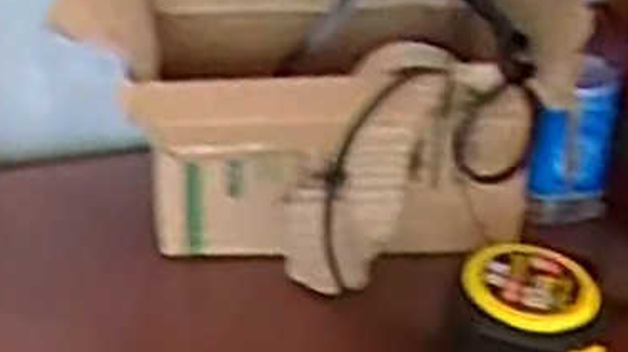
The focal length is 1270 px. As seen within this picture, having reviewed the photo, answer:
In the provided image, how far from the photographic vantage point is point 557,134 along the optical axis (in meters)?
0.769

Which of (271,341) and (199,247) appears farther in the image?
(199,247)

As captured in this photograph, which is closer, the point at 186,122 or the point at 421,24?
the point at 186,122

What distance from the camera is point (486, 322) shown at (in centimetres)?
66.0

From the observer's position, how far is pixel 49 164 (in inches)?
36.05

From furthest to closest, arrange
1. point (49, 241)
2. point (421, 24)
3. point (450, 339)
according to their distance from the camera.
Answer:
point (421, 24) → point (49, 241) → point (450, 339)

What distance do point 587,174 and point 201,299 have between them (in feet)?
0.851

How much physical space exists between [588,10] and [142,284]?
300 millimetres

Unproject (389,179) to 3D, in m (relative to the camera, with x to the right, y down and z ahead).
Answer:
(0.043, 0.002, 0.729)

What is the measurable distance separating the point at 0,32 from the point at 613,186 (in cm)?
42.5

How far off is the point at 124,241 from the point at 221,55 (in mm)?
212

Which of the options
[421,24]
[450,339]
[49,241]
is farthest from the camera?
[421,24]

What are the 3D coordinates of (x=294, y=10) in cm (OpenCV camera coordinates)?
(-1.3, -11.2, 86.8)

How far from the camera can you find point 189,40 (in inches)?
37.16

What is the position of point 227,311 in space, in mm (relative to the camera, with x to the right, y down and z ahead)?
(-49, 77, 721)

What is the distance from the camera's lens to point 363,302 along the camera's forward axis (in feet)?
2.363

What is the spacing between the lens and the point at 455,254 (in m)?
0.782

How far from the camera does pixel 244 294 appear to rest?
2.437ft

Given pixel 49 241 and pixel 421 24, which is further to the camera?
pixel 421 24

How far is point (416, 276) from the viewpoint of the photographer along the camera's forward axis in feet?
2.463

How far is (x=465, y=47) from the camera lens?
2.850ft

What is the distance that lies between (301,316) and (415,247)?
0.095 metres

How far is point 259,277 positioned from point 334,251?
0.167ft
